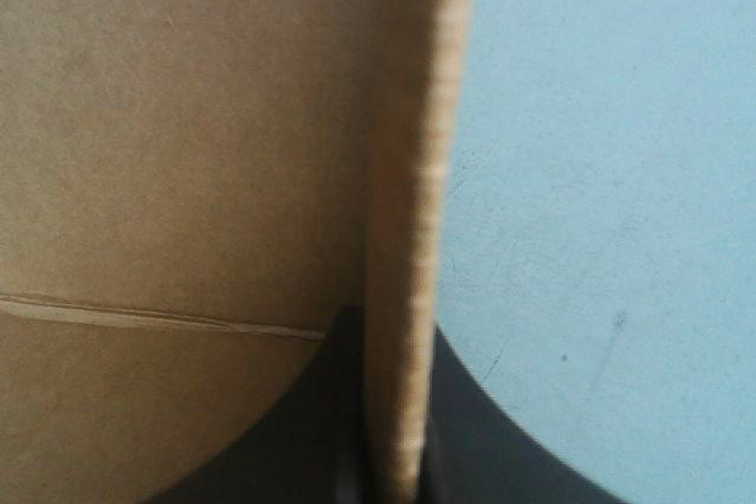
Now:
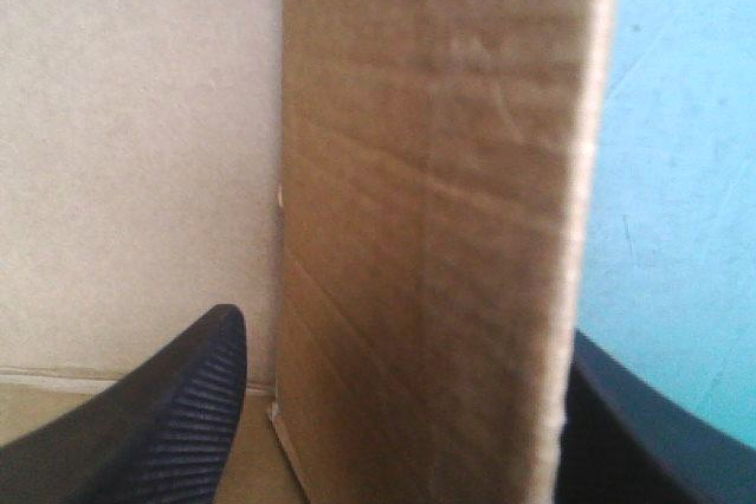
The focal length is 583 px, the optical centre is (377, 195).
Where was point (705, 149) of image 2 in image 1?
[495, 228]
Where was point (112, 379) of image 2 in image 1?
[167, 293]
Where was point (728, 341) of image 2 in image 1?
[503, 335]
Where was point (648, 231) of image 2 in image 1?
[466, 265]
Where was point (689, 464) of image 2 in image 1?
on the gripper
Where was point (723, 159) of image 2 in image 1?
[504, 234]
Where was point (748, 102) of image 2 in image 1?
[516, 209]
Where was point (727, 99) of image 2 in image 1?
[506, 206]
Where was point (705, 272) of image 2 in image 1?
[493, 293]
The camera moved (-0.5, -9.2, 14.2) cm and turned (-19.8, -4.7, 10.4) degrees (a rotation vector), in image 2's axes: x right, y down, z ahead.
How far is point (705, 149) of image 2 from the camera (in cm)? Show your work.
In image 1: (495, 228)
Lens distortion: small
Corrected for the turn = (495, 228) rotated by (19.8, 4.7, -10.4) degrees = (538, -8)
Shift in x = 538 − 705 = -167 px
Pixels from centre = 538 − 377 = 161 px
Depth = (focal length × move right − pixels from centre × move ahead) / shift = (583 × (-0.5) − 161 × 14.2) / (-167) = (-291.5 − 2286.2) / (-167) = -2577.7 / (-167) = 15.4 cm
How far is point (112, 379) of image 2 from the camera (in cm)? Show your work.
In image 1: (167, 293)
Lens distortion: small
Corrected for the turn = (167, 293) rotated by (19.8, 4.7, -10.4) degrees = (223, 122)
Shift in y = 122 − 379 = -257 px
Pixels from centre = 122 − 195 = -73 px
Depth = (focal length × move down − pixels from centre × move ahead) / shift = (583 × (-9.2) − (-73) × 14.2) / (-257) = (-5363.6 − (-1036.6)) / (-257) = -4327 / (-257) = 16.8 cm
